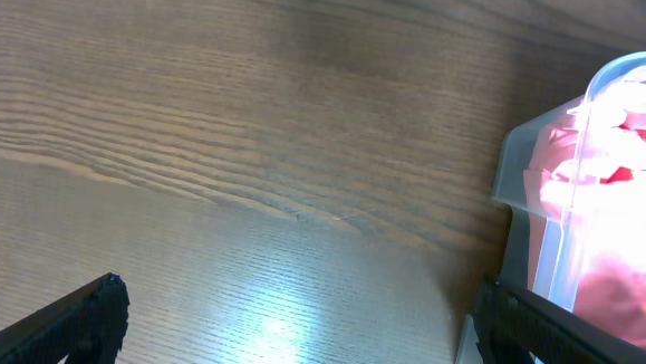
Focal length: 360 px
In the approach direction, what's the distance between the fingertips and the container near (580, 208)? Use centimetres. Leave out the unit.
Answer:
9.7
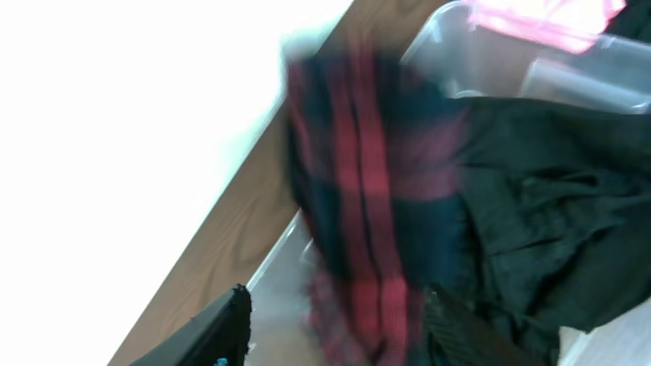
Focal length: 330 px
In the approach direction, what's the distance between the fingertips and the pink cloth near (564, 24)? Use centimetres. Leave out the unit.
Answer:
32.1
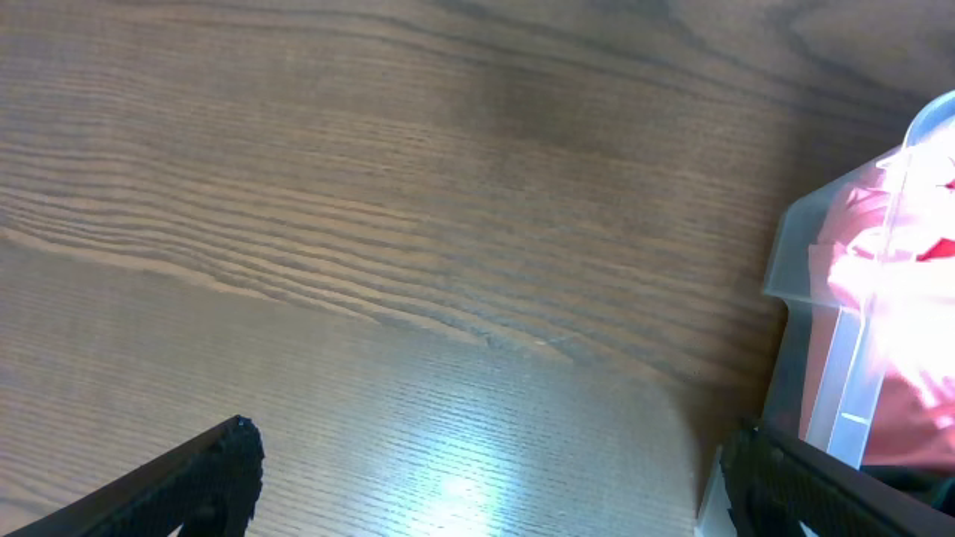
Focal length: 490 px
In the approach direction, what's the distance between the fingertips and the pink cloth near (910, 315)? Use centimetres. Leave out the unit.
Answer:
11.6
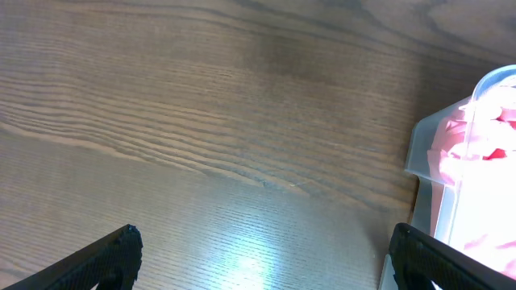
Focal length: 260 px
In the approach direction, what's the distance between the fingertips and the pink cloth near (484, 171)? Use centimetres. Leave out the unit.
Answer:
11.5
